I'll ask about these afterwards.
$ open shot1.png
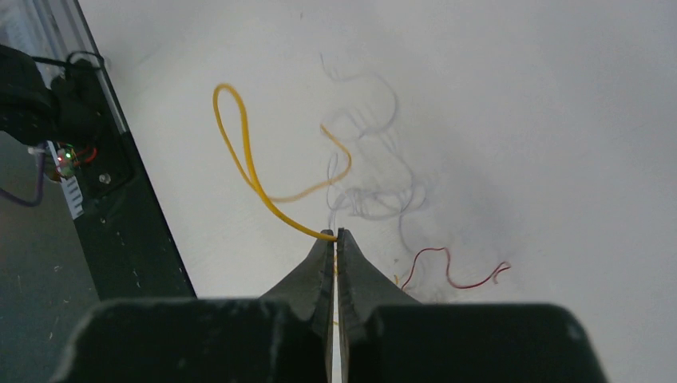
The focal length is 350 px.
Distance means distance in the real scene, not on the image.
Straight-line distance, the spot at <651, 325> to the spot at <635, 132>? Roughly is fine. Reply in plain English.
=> ~18 cm
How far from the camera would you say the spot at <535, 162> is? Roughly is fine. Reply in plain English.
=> The spot at <535, 162> sits about 34 cm away.
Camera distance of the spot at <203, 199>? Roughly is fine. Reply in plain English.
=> 43 cm, roughly.
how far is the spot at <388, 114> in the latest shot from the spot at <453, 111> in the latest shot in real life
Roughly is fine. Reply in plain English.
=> Roughly 7 cm in a straight line.
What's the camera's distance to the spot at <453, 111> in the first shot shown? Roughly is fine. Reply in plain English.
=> 37 cm from the camera.
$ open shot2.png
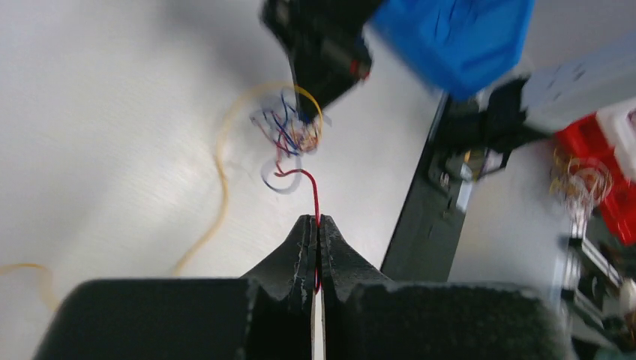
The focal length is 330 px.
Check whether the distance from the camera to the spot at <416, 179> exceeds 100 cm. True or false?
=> False.
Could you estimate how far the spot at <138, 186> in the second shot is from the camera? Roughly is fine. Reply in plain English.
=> It's roughly 30 cm from the lens.
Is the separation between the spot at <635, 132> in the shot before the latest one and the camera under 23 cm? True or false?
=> False.
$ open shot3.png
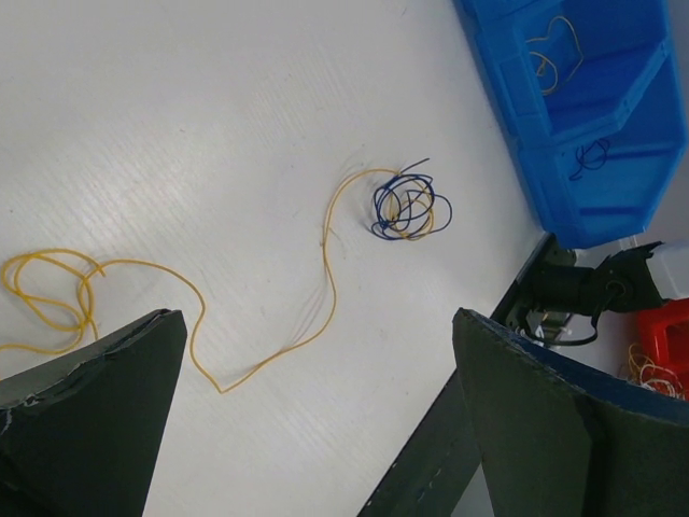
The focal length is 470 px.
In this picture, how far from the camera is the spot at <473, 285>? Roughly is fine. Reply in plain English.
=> Around 55 cm.
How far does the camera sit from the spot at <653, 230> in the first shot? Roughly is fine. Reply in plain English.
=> About 31 cm.
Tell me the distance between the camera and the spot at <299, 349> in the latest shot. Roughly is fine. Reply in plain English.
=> About 39 cm.
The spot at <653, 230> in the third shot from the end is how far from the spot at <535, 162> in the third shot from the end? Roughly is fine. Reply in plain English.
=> Around 12 cm.
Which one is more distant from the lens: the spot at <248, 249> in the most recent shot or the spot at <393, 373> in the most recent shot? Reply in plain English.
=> That's the spot at <393, 373> in the most recent shot.
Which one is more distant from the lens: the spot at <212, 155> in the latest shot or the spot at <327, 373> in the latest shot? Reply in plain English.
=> Farther: the spot at <327, 373> in the latest shot
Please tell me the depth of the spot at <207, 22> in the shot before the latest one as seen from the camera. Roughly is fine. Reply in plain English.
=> I'd estimate 34 cm.
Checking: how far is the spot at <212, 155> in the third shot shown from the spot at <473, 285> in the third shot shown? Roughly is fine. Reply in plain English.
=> Best guess: 34 cm.
